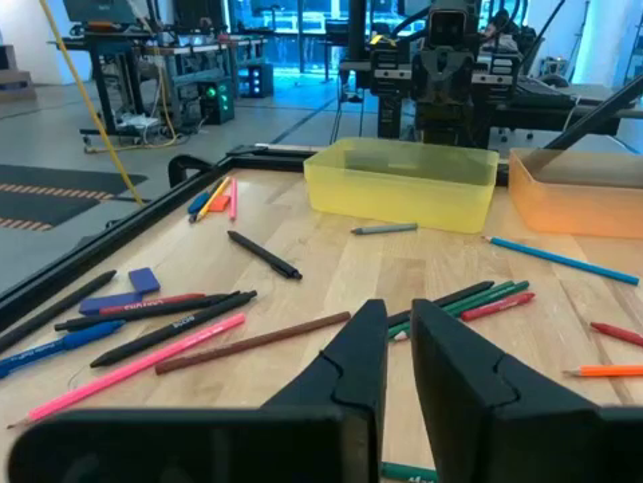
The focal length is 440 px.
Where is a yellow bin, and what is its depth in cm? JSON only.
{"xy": [397, 181], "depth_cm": 55.4}
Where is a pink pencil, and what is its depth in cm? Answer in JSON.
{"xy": [119, 374], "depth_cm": 31.4}
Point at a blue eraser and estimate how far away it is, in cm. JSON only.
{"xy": [144, 279], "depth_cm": 42.6}
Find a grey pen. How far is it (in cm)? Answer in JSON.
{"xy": [385, 228], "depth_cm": 55.2}
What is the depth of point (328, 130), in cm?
463.7
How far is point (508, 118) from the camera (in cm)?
109.3
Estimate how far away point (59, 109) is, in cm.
532.2
